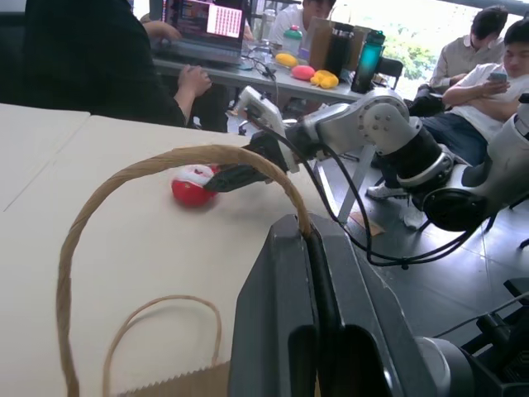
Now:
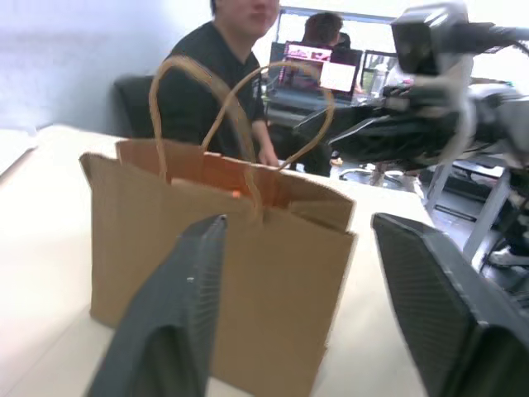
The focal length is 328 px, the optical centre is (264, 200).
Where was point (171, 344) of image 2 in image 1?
on the gripper
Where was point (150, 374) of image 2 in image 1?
on the gripper
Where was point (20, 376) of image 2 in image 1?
out of view
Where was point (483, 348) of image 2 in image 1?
on the gripper
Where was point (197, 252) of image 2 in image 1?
on the gripper
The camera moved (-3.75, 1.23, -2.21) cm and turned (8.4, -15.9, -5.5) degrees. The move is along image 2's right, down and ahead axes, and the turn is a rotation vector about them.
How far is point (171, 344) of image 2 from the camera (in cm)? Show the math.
Same point in image 1: it moves with the camera, so can't triangulate
Depth ≈ 6.1 cm
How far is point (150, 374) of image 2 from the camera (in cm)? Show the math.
Same point in image 1: it moves with the camera, so can't triangulate
Depth ≈ 5.9 cm
